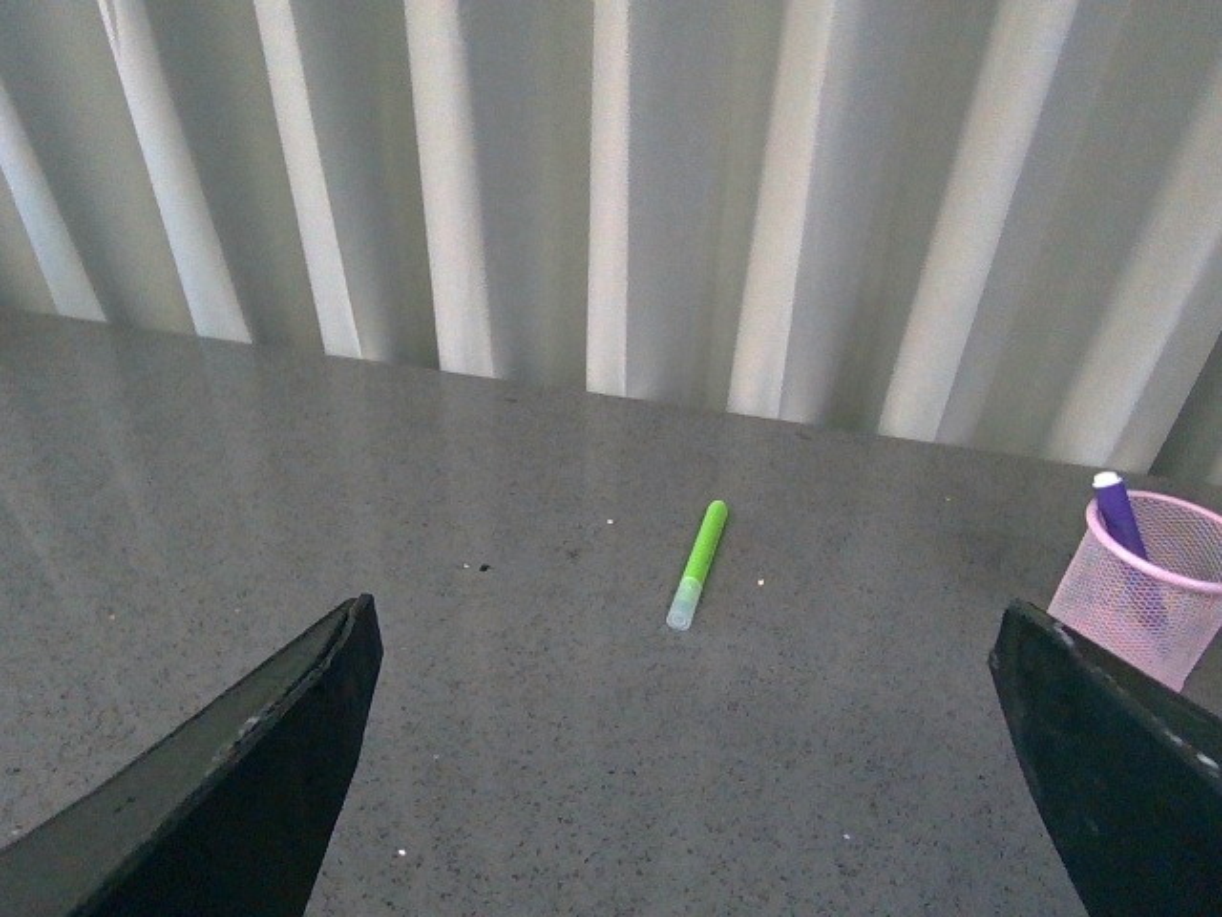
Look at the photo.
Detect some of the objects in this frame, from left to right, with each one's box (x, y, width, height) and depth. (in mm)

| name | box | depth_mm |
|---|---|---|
| white curtain | [0, 0, 1222, 483] | 585 |
| green marker | [666, 501, 61, 129] | 493 |
| pink mesh cup | [1048, 491, 174, 201] | 415 |
| blue marker | [1092, 472, 56, 88] | 441 |

